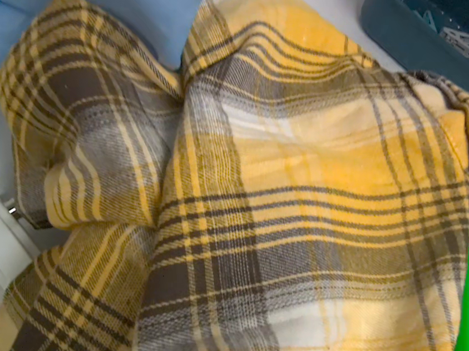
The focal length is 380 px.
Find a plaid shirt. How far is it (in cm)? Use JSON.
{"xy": [234, 327], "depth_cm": 15.9}
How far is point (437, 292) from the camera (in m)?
0.196
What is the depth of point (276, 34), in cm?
23.0
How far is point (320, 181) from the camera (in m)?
0.197
